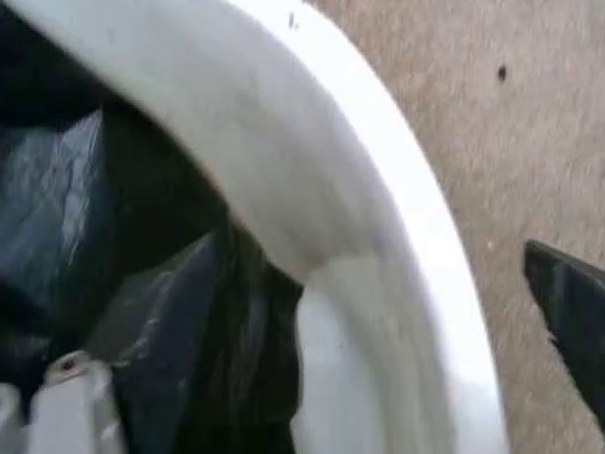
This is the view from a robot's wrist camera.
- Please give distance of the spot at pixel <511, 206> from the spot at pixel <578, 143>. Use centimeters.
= 7.6
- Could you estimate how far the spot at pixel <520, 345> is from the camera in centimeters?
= 32.1
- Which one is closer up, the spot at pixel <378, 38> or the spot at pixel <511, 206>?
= spot at pixel <511, 206>
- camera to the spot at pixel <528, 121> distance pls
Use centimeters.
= 36.9
